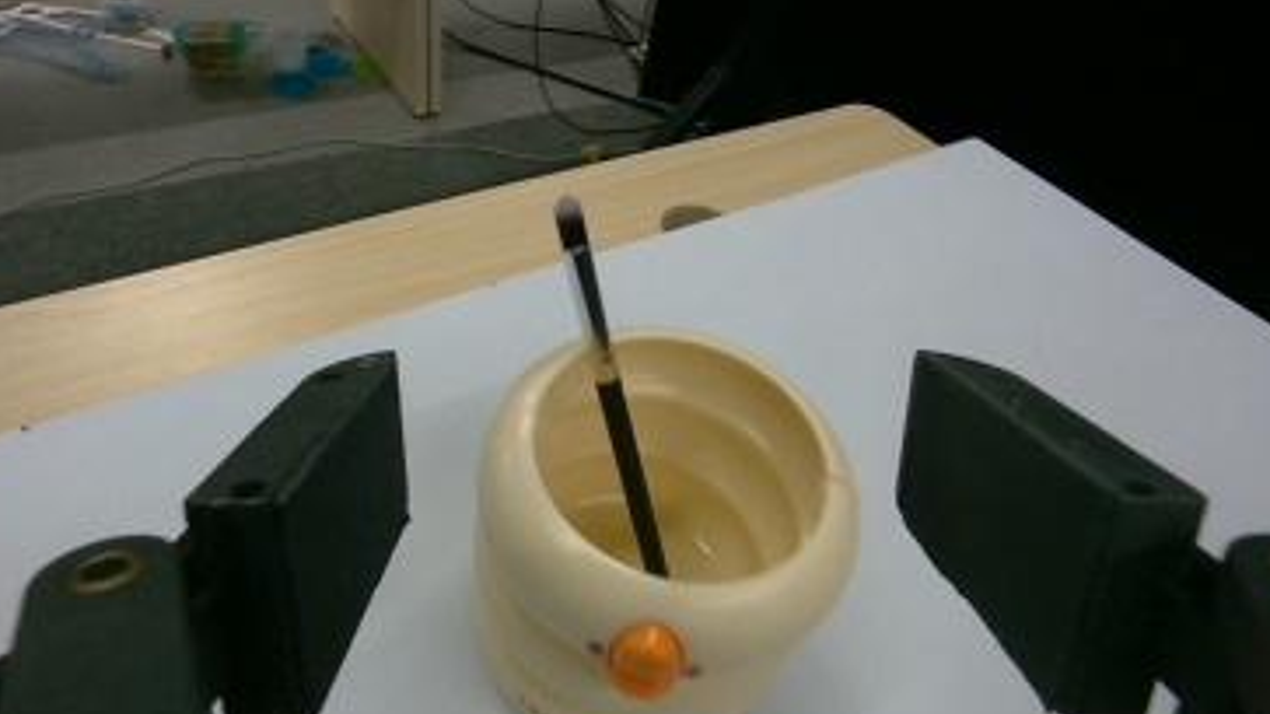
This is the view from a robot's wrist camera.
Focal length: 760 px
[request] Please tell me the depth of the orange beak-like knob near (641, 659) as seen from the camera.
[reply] ~166 millimetres.
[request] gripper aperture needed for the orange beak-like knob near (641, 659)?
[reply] ~17 millimetres.
